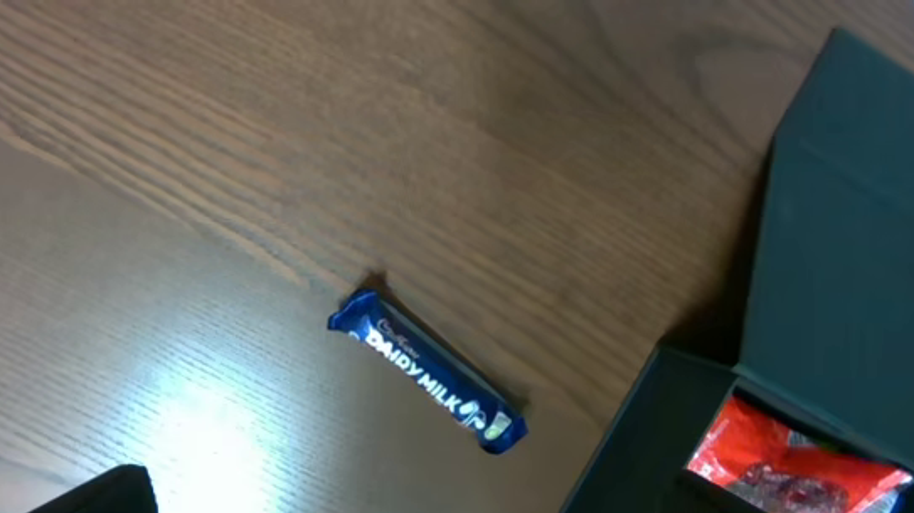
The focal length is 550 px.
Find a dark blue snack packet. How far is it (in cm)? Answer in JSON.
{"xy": [369, 318], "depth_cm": 33.4}
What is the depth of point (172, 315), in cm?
35.3
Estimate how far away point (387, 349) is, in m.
0.336
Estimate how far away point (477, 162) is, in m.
0.354
